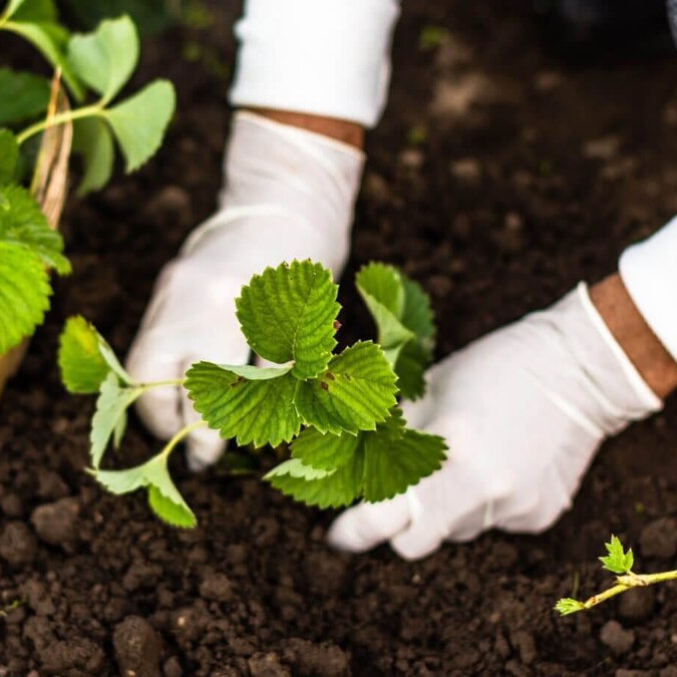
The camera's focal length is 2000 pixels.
[request] What does the glove cuff at (596,367) measure lengthwise, in centimetres? Round it. Don't use digits.
[reply] eight centimetres
[request] Width of the white glove at (234,250) please. Use centimetres. Round it. Don't use digits.
[reply] nine centimetres
[request] farther from camera: the glove cuff at (596,367) or the leaf stalk at (656,579)?
[reply] the glove cuff
